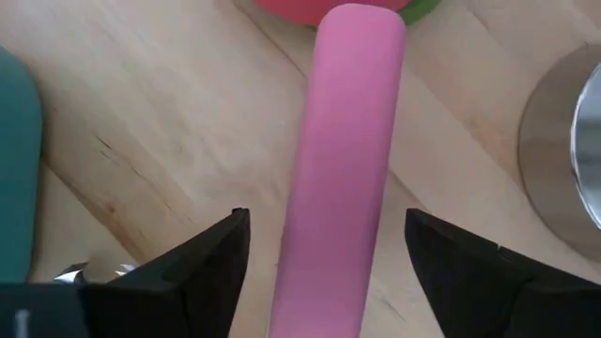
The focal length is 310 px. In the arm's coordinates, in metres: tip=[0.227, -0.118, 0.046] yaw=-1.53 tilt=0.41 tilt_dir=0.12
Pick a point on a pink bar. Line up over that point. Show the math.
Pink bar: pixel (332, 217)
Going straight down, the gripper lands at: (331, 225)
Offset right in the image: about -0.001 m
Offset up in the image: about 0.005 m
Image right, in the arm's axes = (cos(yaw), sin(yaw)) = (cos(-1.53), sin(-1.53)) = (0.041, -0.999)
Image up, in the arm's axes = (-sin(yaw), cos(yaw)) = (0.999, 0.041)
Move = offset right * image right + offset up * image up = -0.001 * (0.041, -0.999) + 0.005 * (0.999, 0.041) = (0.005, 0.001) m
Target = tip + move = (0.227, -0.118) + (0.005, 0.001) = (0.232, -0.117) m
Distance to move = sqrt(0.005^2 + 0.001^2) = 0.005 m
Lined up to begin with (within 0.02 m)? 0.005 < 0.02, so yes
